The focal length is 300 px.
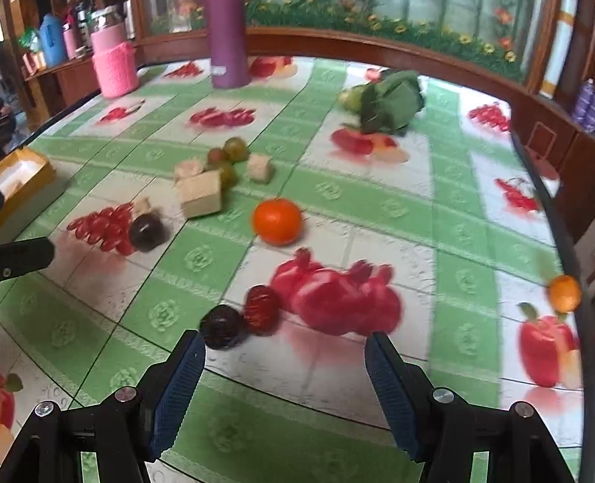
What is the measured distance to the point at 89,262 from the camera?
195 millimetres

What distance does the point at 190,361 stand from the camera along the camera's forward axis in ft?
0.312

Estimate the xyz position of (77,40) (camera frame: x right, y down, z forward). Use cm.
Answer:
(-121.1, -117.4, 104.7)

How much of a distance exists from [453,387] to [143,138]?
398 mm

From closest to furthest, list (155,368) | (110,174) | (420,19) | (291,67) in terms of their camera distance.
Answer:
1. (155,368)
2. (110,174)
3. (291,67)
4. (420,19)

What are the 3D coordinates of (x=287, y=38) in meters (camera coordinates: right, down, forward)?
(-0.028, -0.819, 1.001)

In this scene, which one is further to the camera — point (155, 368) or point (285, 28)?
point (285, 28)

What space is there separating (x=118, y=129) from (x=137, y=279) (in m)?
0.279

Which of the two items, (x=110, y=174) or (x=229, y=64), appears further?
(x=229, y=64)

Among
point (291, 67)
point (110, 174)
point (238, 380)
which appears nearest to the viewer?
point (238, 380)

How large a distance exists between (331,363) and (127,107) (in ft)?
1.597

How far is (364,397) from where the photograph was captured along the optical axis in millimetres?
145

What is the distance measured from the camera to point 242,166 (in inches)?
10.82

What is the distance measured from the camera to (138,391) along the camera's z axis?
0.229ft

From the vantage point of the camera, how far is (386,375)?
3.54 inches

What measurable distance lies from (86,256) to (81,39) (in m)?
1.831

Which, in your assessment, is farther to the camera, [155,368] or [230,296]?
[230,296]

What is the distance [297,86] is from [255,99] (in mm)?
87

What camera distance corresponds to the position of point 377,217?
9.41 inches

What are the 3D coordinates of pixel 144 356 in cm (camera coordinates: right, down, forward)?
(-9.1, 6.8, 15.2)

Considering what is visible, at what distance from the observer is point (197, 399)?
139 millimetres

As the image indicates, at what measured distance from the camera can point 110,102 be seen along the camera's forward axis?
433 millimetres
